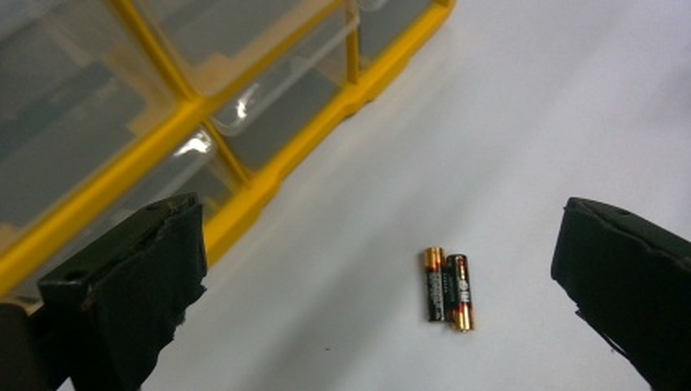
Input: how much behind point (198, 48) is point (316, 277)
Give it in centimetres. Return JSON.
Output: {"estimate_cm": 10.2}
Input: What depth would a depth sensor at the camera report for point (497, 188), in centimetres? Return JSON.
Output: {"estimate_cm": 27.4}
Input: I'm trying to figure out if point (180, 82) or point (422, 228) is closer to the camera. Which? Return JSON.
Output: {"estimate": "point (180, 82)"}
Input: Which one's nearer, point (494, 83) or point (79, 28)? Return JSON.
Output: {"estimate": "point (79, 28)"}
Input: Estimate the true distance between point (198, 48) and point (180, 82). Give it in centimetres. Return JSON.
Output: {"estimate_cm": 1.8}
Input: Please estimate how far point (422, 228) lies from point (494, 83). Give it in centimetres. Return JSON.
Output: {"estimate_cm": 15.4}
